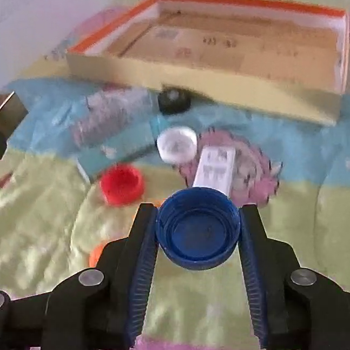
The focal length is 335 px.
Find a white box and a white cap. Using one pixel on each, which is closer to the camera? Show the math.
White box: pixel (216, 171), depth ≈ 23.0 cm
White cap: pixel (177, 145), depth ≈ 26.5 cm
Comparison: 23.0 < 26.5
Answer: white box
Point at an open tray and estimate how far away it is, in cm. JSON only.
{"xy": [207, 81], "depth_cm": 30.3}
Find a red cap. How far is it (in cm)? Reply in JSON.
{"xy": [123, 184], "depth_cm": 23.5}
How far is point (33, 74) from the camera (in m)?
0.392
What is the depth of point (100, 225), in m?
0.210
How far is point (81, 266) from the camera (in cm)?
18.6
